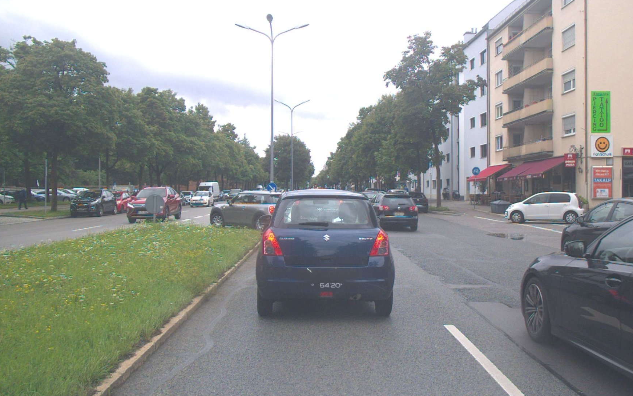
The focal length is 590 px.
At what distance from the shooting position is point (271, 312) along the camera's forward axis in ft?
22.6

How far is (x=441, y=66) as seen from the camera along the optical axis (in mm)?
40026

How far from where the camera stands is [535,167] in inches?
1570

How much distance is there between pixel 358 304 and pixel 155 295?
2596 mm

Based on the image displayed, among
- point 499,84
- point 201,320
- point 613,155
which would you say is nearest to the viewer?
point 201,320

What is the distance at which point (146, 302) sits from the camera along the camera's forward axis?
20.8ft

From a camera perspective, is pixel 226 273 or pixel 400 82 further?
pixel 400 82

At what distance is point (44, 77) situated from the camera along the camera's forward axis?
1644 inches

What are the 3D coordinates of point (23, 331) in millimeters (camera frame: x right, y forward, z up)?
(-2738, 5577, -1188)

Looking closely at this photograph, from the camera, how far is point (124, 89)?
48.2 meters

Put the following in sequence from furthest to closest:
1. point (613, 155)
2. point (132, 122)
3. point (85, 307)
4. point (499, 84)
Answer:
point (499, 84) > point (132, 122) > point (613, 155) > point (85, 307)

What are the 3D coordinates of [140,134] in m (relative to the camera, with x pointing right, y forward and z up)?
(-14.33, 48.16, 4.93)

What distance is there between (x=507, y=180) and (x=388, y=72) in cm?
1614

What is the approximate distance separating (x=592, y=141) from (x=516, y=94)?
1503 centimetres

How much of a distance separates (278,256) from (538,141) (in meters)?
39.2

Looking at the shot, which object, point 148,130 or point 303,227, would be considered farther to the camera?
point 148,130

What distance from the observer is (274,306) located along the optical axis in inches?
274

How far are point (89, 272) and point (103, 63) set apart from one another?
34.5 metres

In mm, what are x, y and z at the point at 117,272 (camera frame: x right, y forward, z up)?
(-3040, 9087, -1089)

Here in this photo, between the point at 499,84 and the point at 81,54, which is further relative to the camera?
the point at 499,84

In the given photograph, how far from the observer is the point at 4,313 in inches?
242

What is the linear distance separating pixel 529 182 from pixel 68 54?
33.8 metres

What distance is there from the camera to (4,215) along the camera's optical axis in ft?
120
